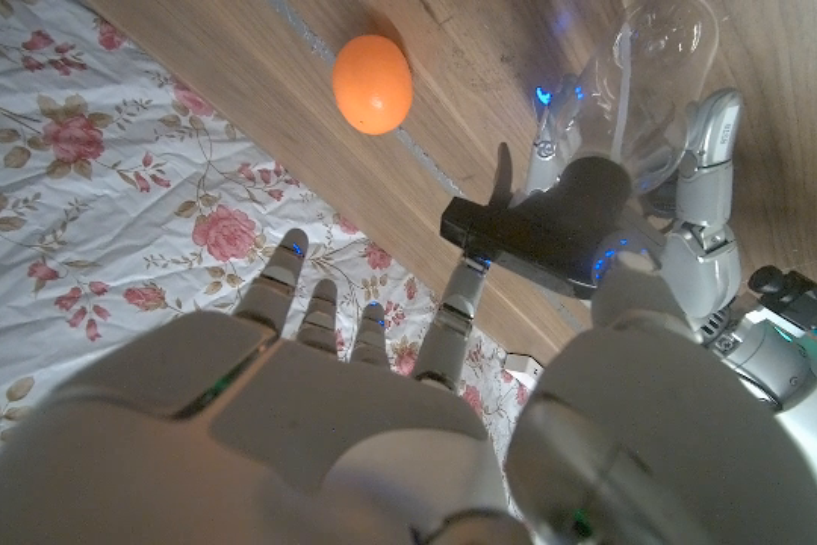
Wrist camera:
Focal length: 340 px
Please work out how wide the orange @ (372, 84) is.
67 millimetres

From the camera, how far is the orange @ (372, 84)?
284 millimetres

